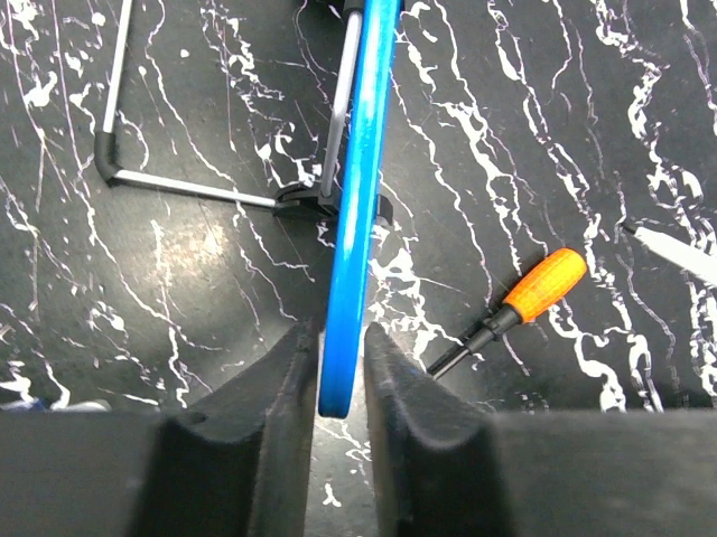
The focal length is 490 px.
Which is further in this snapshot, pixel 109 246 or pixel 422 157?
pixel 422 157

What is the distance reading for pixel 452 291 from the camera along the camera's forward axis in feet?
1.084

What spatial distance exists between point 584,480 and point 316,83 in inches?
12.06

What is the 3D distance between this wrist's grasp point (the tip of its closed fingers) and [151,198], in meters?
0.177

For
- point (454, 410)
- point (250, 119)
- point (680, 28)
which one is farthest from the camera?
point (680, 28)

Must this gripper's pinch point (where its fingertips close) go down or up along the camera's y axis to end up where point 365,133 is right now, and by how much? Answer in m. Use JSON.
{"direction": "up", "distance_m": 0.052}

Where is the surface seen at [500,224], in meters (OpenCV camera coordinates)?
(0.100, -0.031, 0.347)

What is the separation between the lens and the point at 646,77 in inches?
15.84

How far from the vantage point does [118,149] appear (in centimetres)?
26.9

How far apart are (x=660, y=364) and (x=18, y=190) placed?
0.457 m

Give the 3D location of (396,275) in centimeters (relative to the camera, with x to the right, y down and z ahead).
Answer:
(2.4, 0.5, 31.8)

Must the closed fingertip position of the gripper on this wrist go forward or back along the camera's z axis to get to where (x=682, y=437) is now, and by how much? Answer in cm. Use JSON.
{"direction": "back", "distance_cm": 11.4}

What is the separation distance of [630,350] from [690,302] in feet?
0.250

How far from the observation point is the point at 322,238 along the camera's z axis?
0.304 metres

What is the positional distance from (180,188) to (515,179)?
9.07 inches

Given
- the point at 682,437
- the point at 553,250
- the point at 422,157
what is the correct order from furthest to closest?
the point at 553,250 → the point at 422,157 → the point at 682,437

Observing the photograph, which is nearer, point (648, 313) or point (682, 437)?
point (682, 437)

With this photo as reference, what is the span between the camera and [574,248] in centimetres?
36.6

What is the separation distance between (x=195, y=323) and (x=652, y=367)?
346 millimetres

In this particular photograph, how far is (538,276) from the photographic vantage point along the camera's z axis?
33.0 centimetres

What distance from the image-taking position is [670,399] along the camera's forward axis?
387mm

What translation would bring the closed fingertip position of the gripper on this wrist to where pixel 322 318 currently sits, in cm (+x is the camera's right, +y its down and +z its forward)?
(-1.7, 1.2, 15.1)

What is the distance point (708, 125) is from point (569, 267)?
0.219m

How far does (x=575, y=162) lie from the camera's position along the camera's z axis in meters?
0.372

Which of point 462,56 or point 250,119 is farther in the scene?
point 462,56

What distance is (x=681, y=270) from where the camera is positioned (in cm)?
39.9

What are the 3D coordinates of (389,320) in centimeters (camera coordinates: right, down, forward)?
(2.0, 3.4, 31.5)
